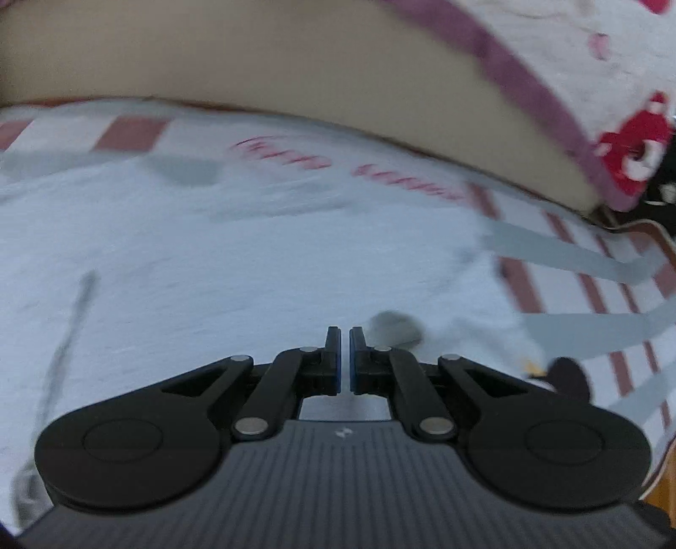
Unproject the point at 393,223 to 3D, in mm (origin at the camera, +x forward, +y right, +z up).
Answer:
(319, 55, 44)

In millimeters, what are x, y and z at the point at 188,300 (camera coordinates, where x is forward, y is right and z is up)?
(202, -106, -24)

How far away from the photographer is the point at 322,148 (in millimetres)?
359

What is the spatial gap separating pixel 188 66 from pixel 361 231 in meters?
0.266

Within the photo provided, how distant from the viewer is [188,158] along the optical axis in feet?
0.933

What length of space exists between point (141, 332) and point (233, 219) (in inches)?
4.85

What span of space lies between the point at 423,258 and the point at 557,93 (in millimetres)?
291

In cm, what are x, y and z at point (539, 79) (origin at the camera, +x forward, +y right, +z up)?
(27.7, 24.5, 22.9)

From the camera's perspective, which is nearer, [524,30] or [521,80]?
[524,30]

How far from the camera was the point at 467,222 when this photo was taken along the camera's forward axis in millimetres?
368

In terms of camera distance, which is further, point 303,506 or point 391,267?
point 391,267

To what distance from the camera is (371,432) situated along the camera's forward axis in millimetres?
60

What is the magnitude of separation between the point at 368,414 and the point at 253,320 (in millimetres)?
98

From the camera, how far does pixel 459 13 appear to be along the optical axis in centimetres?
23.1

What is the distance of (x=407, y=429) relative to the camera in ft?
0.206

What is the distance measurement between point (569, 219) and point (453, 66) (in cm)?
43.2

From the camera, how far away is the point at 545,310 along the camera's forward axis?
0.326m

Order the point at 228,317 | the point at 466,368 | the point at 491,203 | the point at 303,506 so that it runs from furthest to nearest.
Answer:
the point at 491,203 → the point at 228,317 → the point at 466,368 → the point at 303,506

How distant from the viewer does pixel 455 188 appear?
405 millimetres

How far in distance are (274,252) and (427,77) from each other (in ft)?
0.858

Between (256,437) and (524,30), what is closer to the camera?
(256,437)

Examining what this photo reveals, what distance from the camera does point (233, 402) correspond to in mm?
79

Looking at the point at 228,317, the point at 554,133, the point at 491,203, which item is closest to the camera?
the point at 228,317
